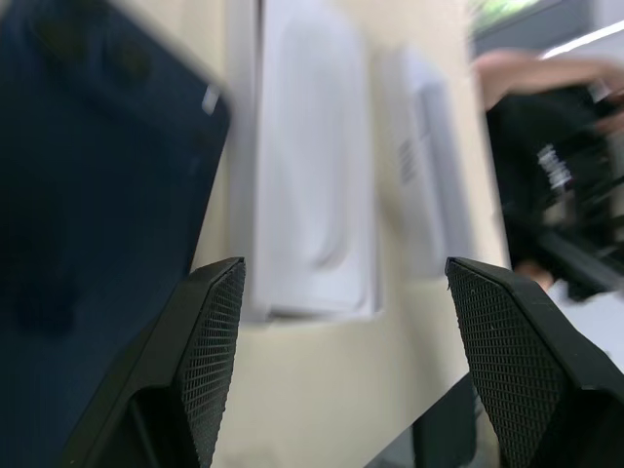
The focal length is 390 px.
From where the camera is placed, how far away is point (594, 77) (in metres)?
0.835

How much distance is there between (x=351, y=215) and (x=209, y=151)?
10.6 centimetres

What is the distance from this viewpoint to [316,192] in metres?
0.203

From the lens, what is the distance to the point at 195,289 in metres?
0.075

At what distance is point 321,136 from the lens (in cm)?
21.3

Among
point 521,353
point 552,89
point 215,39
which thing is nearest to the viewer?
point 521,353

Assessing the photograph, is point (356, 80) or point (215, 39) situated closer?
point (215, 39)

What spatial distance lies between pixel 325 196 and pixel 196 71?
92 millimetres

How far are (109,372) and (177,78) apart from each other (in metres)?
0.115

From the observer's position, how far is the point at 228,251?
0.161 metres

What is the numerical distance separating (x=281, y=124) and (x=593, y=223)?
0.164m

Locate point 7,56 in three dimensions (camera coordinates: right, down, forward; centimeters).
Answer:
(-8.0, -4.7, 9.7)

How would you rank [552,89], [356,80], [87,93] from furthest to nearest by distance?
1. [552,89]
2. [356,80]
3. [87,93]

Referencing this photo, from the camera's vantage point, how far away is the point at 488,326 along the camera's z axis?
7.9 centimetres

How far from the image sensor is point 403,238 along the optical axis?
0.290 meters

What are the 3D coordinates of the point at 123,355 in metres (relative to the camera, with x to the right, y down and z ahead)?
(-0.031, 0.019, 0.061)

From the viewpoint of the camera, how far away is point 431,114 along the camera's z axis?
1.130 feet

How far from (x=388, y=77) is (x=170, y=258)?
0.244 meters

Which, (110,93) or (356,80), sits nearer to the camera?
(110,93)

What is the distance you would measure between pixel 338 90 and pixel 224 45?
8.6 cm

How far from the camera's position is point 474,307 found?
8.7 centimetres

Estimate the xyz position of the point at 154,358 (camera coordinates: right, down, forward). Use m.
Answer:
(-0.025, 0.019, 0.060)

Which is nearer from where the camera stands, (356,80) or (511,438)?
(511,438)
